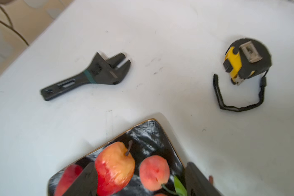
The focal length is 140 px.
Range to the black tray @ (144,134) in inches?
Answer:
approximately 8.8 in
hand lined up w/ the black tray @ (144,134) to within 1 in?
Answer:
no
